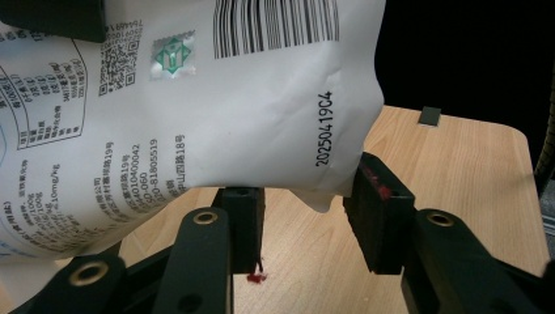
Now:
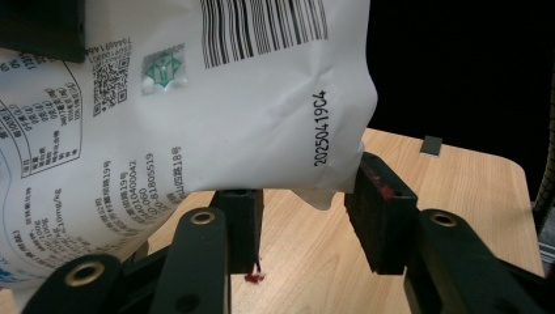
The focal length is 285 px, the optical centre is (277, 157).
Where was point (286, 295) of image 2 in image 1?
[278, 269]
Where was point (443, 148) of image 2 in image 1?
[441, 118]
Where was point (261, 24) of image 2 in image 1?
moved
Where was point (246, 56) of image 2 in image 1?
moved
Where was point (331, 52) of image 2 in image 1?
moved
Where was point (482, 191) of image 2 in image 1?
[482, 159]
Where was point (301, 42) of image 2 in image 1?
moved
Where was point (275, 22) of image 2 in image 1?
moved
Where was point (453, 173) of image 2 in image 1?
[452, 142]
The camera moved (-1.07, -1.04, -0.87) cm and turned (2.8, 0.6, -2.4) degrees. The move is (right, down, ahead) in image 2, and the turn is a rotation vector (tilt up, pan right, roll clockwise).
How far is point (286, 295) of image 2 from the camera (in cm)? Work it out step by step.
In image 1: (278, 269)
Lens distortion: small
With the camera's turn undone = (278, 269) rotated by (-2.8, -0.6, 2.4) degrees = (270, 285)
Disparity in x = 270 - 286 = -16 px
Pixels from centre = 270 - 277 = -7 px
Depth = (focal length * move right - pixels from centre * move ahead) / disparity = (285 * (-1.07) - (-7) * (-0.87)) / (-16) = (-304.95 - 6.09) / (-16) = -311.04 / (-16) = 19.4 cm
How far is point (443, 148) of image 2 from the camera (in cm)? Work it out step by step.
In image 1: (441, 118)
Lens distortion: small
With the camera's turn undone = (441, 118) rotated by (-2.8, -0.6, 2.4) degrees = (437, 139)
Disparity in y = 139 - 148 = -9 px, too small to triangulate
Depth by eye ≈ 34.6 cm
